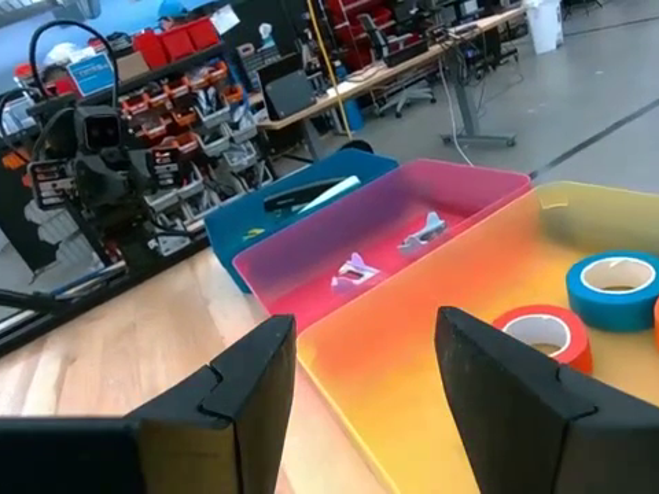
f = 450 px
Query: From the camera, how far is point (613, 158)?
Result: Approximately 7.5 ft.
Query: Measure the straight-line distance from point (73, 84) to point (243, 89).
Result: Approximately 2.6 ft.
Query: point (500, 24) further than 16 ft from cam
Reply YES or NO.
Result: NO.
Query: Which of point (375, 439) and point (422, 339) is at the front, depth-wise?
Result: Point (375, 439).
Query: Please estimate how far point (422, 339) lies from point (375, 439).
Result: Approximately 0.3 ft.
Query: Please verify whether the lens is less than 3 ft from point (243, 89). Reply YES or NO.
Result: NO.
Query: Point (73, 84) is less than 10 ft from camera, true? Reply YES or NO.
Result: YES.
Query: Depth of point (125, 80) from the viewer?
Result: Approximately 6.9 ft.
